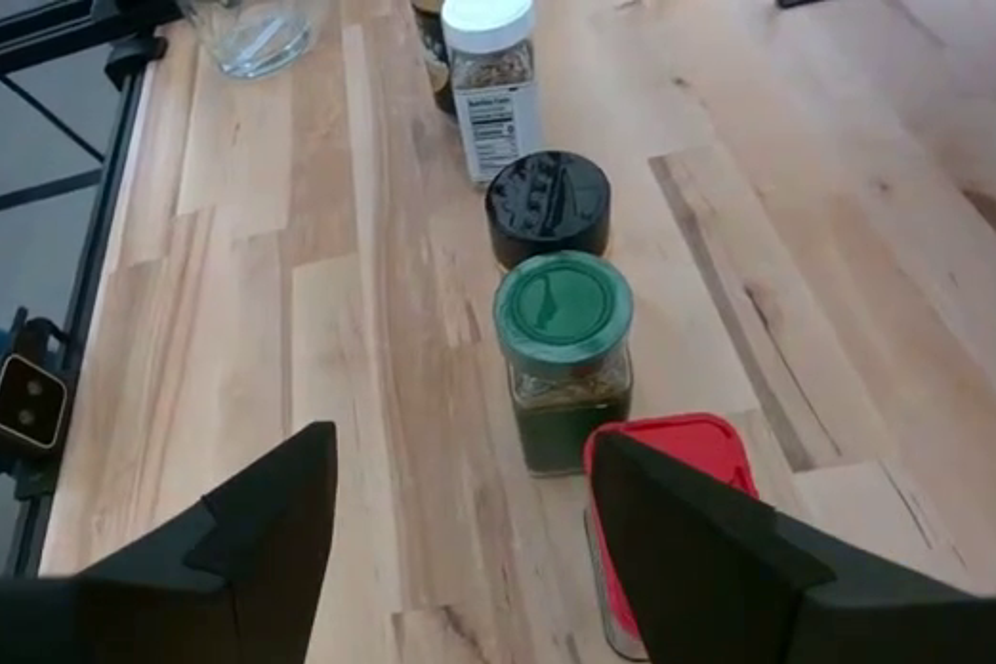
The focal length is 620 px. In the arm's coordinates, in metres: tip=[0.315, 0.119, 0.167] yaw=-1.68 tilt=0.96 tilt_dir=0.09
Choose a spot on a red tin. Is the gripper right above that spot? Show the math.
Red tin: pixel (703, 443)
Spot straight below the gripper: (554, 620)
Offset right in the image ≈ 0.056 m
Offset up in the image ≈ 0.036 m
Image right, in the arm's axes = (cos(yaw), sin(yaw)) = (cos(-1.68), sin(-1.68)) = (-0.109, -0.994)
Image up, in the arm's axes = (-sin(yaw), cos(yaw)) = (0.994, -0.109)
Move = offset right * image right + offset up * image up = 0.056 * (-0.109, -0.994) + 0.036 * (0.994, -0.109) = (0.030, -0.060) m
Goal = tip + move = (0.315, 0.119) + (0.030, -0.060) = (0.345, 0.059) m
Length of the move = sqrt(0.030^2 + (-0.060)^2) = 0.067 m
Lined up (within 0.02 m)? 0.067 >= 0.02, so no
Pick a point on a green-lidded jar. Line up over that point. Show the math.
Green-lidded jar: pixel (561, 353)
Spot straight below the gripper: (554, 620)
Offset right in the image ≈ 0.018 m
Offset up in the image ≈ 0.059 m
Image right, in the arm's axes = (cos(yaw), sin(yaw)) = (cos(-1.68), sin(-1.68)) = (-0.109, -0.994)
Image up, in the arm's axes = (-sin(yaw), cos(yaw)) = (0.994, -0.109)
Move = offset right * image right + offset up * image up = 0.018 * (-0.109, -0.994) + 0.059 * (0.994, -0.109) = (0.057, -0.024) m
Goal = tip + move = (0.315, 0.119) + (0.057, -0.024) = (0.372, 0.095) m
Length of the move = sqrt(0.057^2 + (-0.024)^2) = 0.062 m
Lined up before the move (within 0.02 m)? 0.062 >= 0.02, so no
